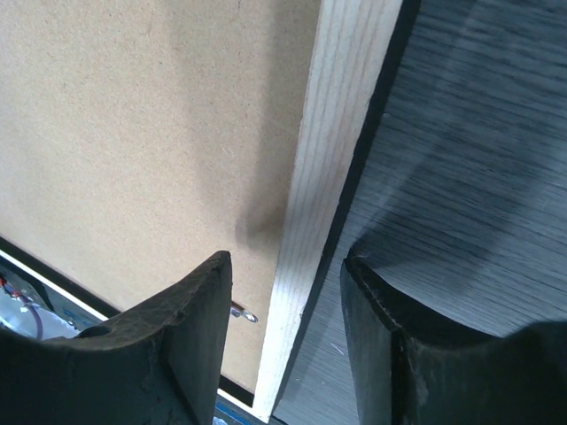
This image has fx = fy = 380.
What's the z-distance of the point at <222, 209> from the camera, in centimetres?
14.7 cm
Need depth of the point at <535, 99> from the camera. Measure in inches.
3.2 in
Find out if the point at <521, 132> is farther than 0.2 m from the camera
no
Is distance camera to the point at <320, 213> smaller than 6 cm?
no
